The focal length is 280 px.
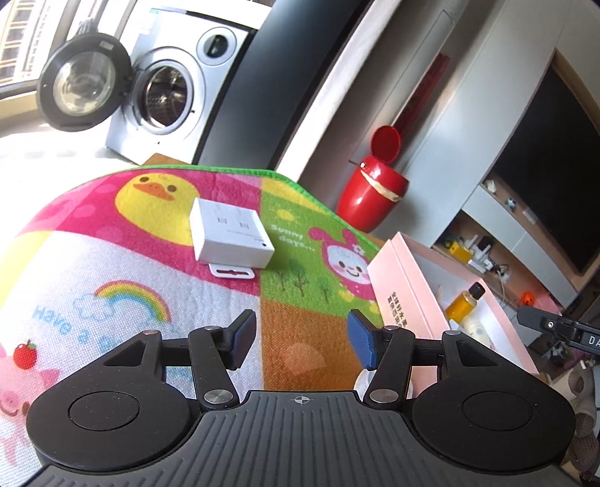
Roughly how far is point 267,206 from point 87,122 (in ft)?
4.242

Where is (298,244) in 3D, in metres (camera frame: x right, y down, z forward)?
(-0.002, -0.003, 0.332)

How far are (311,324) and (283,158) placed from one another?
1.023m

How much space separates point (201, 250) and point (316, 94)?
3.344 feet

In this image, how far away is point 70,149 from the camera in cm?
107.1

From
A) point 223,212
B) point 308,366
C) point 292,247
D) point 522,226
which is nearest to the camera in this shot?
point 308,366

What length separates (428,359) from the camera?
8.7 centimetres

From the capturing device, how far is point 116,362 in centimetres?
6.8

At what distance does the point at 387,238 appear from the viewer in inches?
67.60

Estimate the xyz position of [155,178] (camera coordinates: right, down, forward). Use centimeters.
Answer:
(-16.9, -8.0, 28.7)

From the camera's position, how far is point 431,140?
1403mm

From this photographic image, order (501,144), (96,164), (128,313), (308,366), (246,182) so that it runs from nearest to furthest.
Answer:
1. (128,313)
2. (308,366)
3. (246,182)
4. (96,164)
5. (501,144)

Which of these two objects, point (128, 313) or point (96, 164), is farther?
point (96, 164)

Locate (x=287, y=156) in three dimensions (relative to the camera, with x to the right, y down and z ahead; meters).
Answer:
(-0.055, -0.385, 1.149)

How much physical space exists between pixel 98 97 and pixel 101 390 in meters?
1.549

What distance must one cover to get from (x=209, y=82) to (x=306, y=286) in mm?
1123

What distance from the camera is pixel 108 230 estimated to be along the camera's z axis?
0.640ft

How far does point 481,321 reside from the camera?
0.355 metres

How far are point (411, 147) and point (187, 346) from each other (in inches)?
66.59

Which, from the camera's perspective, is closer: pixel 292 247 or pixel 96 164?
pixel 292 247

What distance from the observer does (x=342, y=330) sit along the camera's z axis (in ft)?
0.825

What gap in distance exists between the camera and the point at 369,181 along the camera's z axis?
1.159 meters

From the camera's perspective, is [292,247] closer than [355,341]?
No
